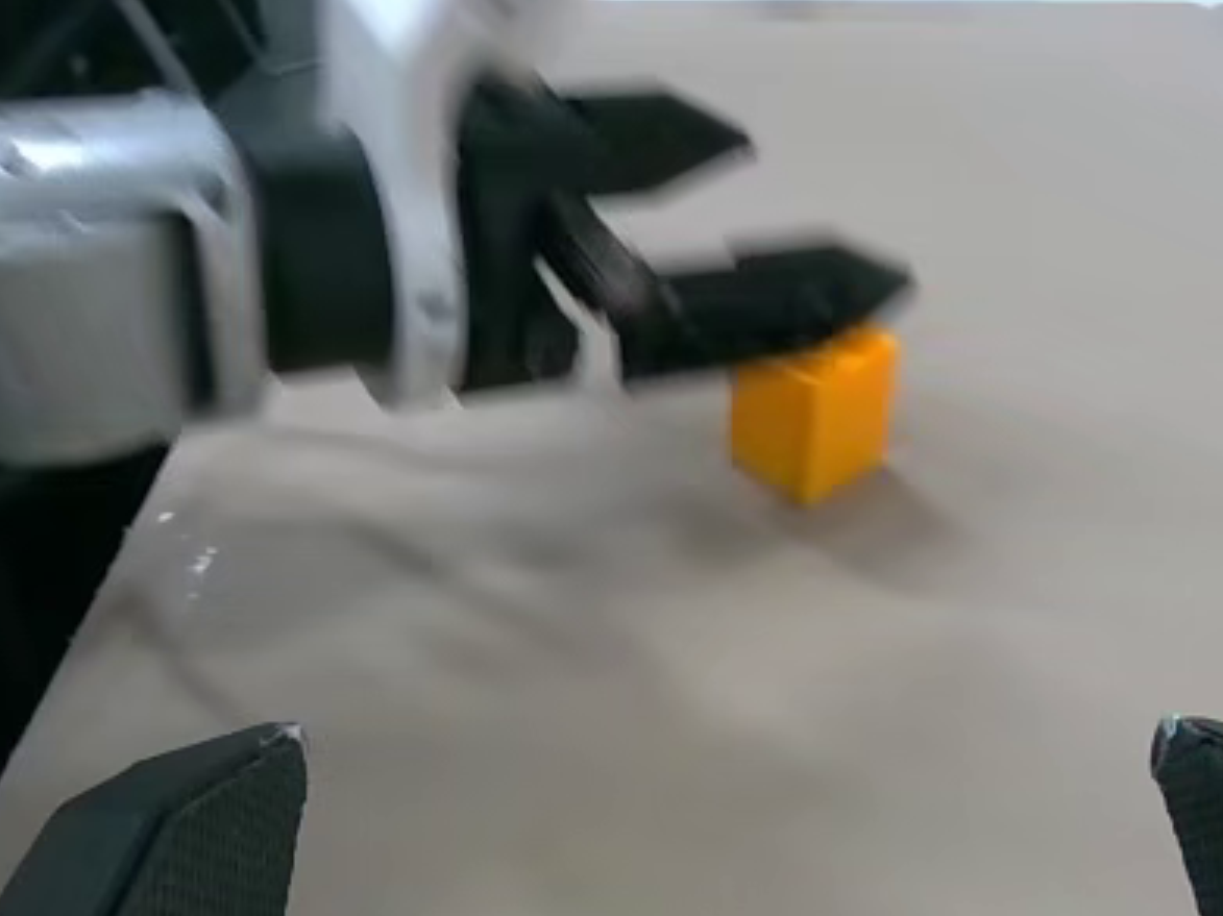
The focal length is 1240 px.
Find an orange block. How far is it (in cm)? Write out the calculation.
Position in the image: (808, 414)
Edges: (734, 450), (894, 397)
Size in pixels = √((894 - 734)² + (450 - 397)²) = 169 px
True size ≈ 4.3 cm
Distance = focal length · true size / size in pixels = 1240 · 4.3 / 169 = 31.6 cm
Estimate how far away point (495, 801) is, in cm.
25.8
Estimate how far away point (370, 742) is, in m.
0.272
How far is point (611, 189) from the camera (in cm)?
26.6
